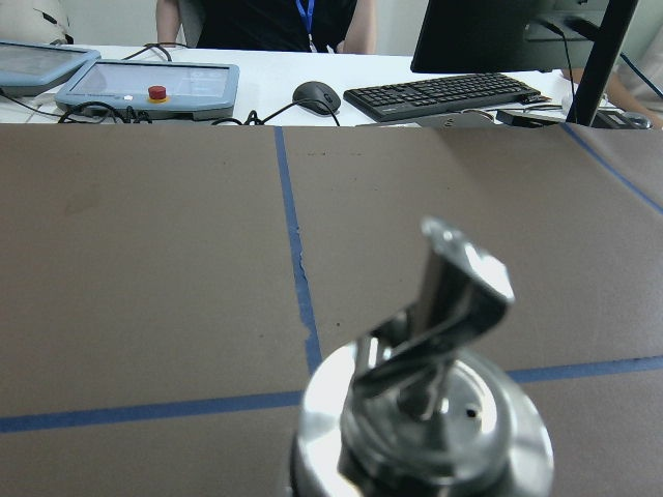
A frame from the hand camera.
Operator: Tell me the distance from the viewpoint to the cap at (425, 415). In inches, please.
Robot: 3.7
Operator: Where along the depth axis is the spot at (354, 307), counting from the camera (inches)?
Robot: 14.2
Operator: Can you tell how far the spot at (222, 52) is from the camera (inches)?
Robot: 45.2
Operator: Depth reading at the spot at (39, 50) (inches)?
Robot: 38.3
